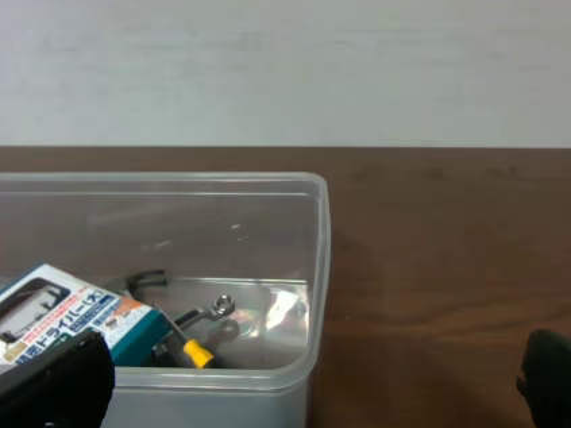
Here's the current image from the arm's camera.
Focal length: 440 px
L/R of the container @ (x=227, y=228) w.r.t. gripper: left
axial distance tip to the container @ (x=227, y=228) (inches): 10
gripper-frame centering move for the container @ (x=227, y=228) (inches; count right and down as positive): -3, 4
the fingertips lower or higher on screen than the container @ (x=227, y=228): lower
